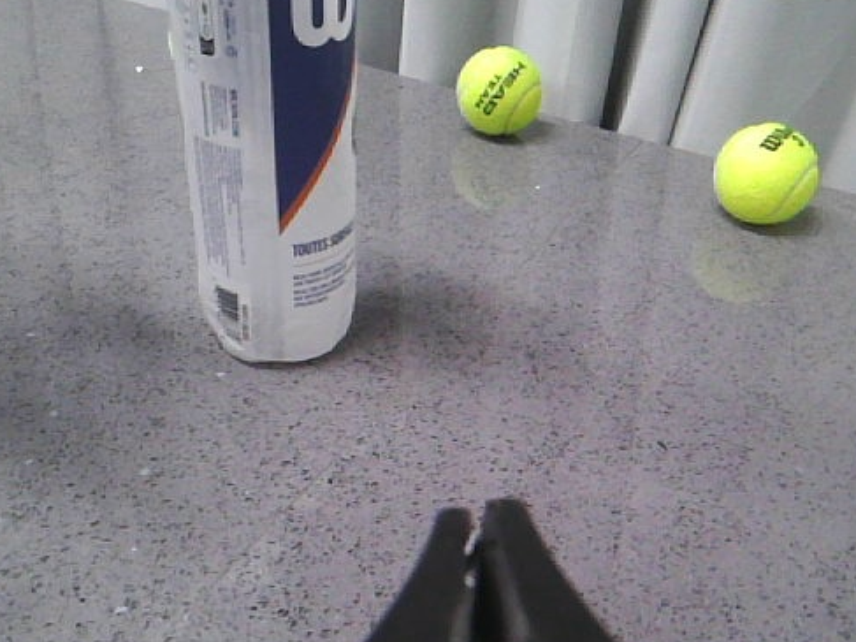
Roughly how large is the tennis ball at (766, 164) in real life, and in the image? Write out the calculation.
True size ≈ 6.5 cm
Opposite edges: (766, 124), (766, 224)
Size in the image = 224 − 124 = 100 px
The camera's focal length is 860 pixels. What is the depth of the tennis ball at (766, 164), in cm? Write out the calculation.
Depth = focal length × true size ÷ size in the image = 860 × 6.5 ÷ 100 = 55.9 cm
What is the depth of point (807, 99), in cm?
67.0
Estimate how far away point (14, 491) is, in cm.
33.8
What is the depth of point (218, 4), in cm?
30.8
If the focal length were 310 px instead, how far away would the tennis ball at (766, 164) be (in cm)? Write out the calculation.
Depth = focal length × true size ÷ size in the image = 310 × 6.5 ÷ 100 = 20.1 cm
